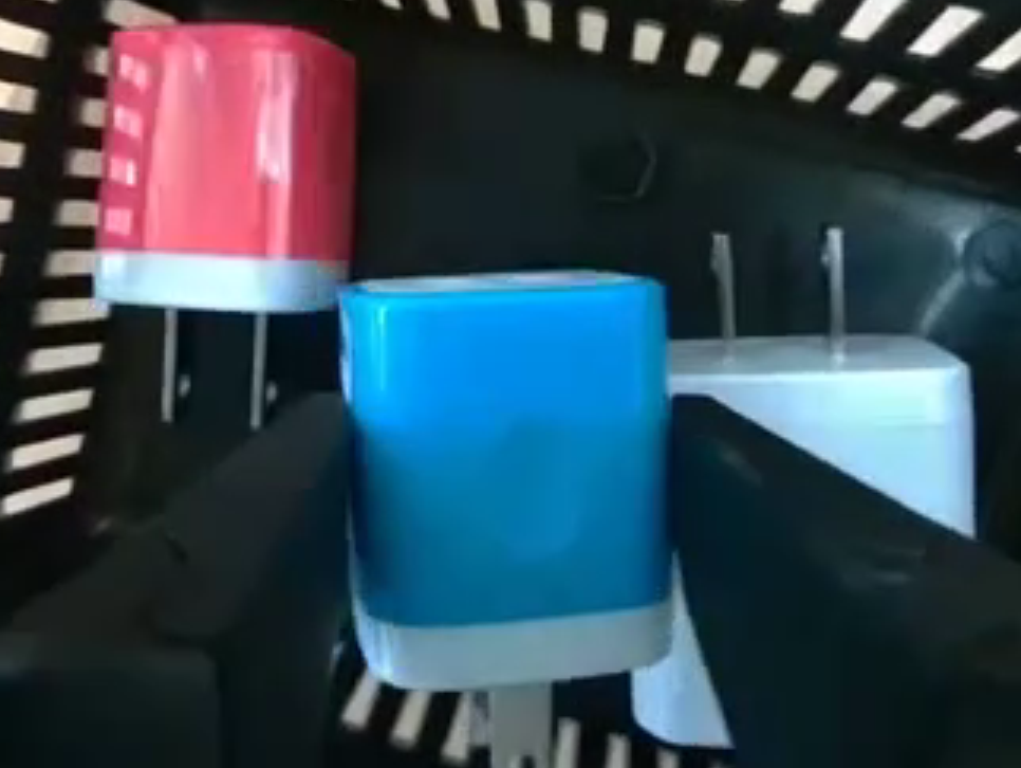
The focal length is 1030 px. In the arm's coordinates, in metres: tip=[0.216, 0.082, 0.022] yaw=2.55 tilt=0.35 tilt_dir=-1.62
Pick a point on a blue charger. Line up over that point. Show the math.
Blue charger: at (496, 468)
Spot straight below the gripper: (522, 436)
Error right in the picture ≈ -0.001 m
Error up in the picture ≈ 0.002 m
Picture right, in the arm's axes = (cos(yaw), sin(yaw)) = (cos(2.55), sin(2.55)) = (-0.830, 0.558)
Picture up, in the arm's axes = (-sin(yaw), cos(yaw)) = (-0.558, -0.830)
Move = error right * picture right + error up * picture up = -0.001 * (-0.830, 0.558) + 0.002 * (-0.558, -0.830) = (0.000, -0.002) m
Goal = tip + move = (0.216, 0.082) + (0.000, -0.002) = (0.216, 0.080) m
Length of the move = sqrt(0.000^2 + (-0.002)^2) = 0.002 m
Lined up before moving (within 0.02 m)? 0.002 < 0.02, so yes
